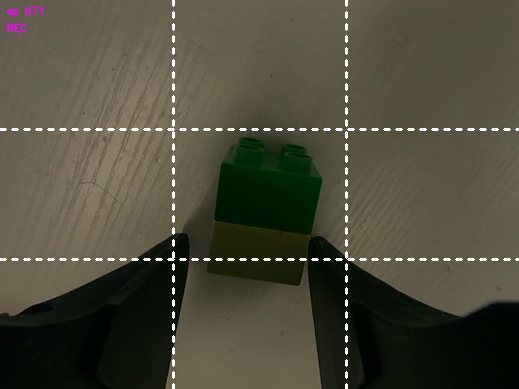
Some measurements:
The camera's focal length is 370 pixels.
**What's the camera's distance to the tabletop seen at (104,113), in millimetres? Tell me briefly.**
134 millimeters.

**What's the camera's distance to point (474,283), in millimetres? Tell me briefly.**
153 millimeters, roughly.

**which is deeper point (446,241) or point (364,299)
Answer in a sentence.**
That would be point (446,241).

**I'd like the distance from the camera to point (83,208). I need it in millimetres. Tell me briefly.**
Around 145 millimeters.

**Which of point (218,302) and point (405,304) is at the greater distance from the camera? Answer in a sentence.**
I'd go with point (218,302).

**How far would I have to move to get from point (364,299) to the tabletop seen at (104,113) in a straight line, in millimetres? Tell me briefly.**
About 110 millimeters.

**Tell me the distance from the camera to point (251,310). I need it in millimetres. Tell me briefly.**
About 158 millimeters.

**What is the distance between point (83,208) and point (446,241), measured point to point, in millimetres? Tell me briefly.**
Close to 147 millimeters.

